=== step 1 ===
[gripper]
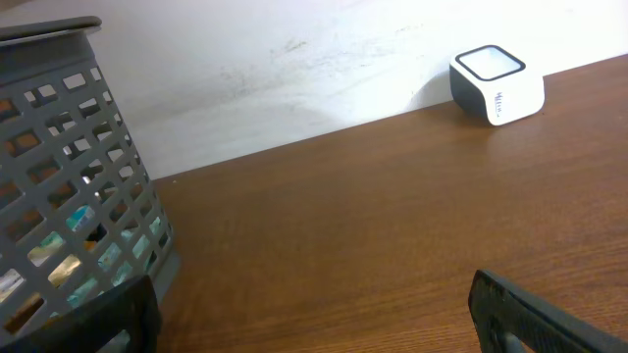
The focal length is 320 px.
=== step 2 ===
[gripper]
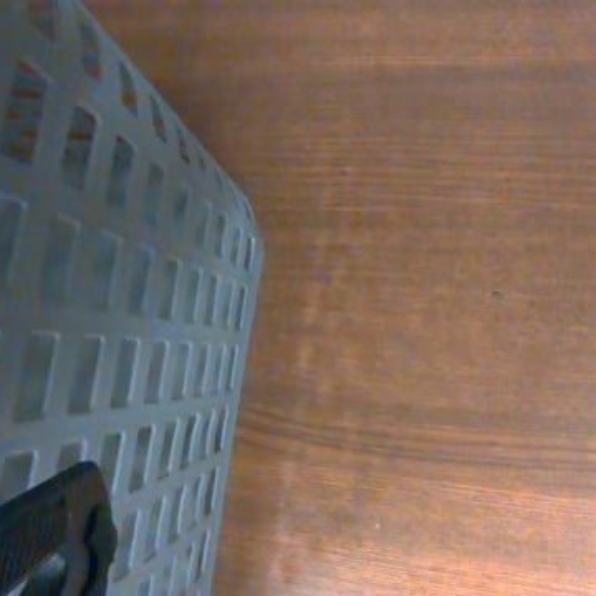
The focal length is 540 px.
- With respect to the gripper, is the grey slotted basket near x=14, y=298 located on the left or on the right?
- Left
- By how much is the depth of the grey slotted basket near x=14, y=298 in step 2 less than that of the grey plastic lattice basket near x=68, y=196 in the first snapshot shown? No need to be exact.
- 12 cm
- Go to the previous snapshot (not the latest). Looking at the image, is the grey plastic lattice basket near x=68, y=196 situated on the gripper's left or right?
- Left
